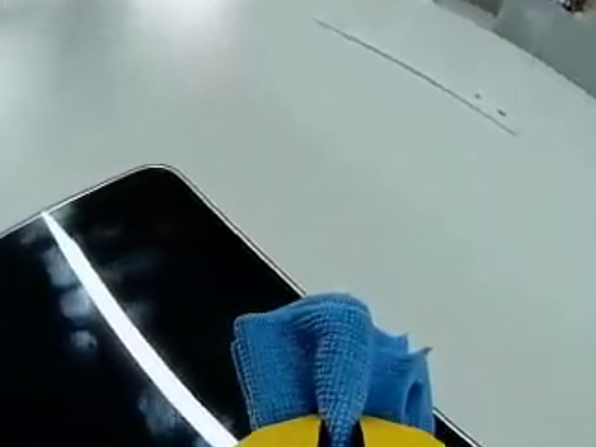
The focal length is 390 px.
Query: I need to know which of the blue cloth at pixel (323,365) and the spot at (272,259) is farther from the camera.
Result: the spot at (272,259)
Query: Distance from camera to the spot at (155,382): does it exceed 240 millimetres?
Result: no
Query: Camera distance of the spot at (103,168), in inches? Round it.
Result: 8 inches
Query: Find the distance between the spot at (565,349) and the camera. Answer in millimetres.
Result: 168 millimetres
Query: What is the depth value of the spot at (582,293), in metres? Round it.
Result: 0.20 metres
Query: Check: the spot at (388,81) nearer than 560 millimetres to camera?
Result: yes
